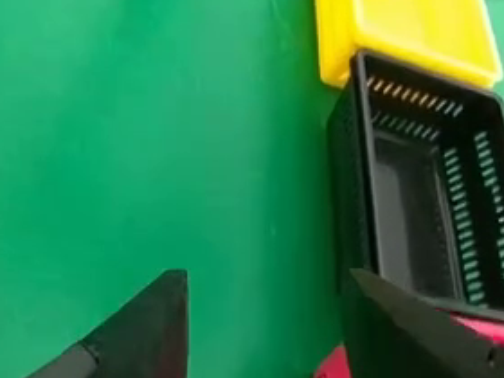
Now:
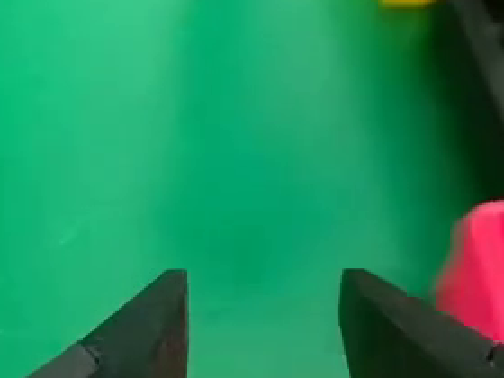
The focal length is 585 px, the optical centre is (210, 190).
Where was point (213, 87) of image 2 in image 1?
[136, 125]
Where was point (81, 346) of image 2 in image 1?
on the gripper
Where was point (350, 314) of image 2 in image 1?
on the gripper
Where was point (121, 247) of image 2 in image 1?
[4, 277]
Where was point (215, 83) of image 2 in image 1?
[139, 122]
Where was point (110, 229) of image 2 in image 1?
out of view
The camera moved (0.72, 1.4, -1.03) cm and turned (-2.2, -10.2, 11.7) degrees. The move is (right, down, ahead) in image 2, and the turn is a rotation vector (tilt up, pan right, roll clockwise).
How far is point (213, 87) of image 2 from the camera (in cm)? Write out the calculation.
Match in image 1: (136, 125)
Lens distortion: small
Without the rotation = (136, 125) rotated by (2.2, 10.2, -11.7) degrees = (226, 109)
Disparity in y = 109 - 87 = 22 px
Pixels from centre = 109 - 190 = -81 px
Depth = (focal length * move down - pixels from centre * move ahead) / disparity = (585 * 1.4 - (-81) * (-1.03)) / 22 = (819 - 83.43) / 22 = 735.57 / 22 = 33.4 cm
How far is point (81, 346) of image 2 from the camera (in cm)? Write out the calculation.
Match in image 1: it moves with the camera, so can't triangulate
Depth: about 7.3 cm
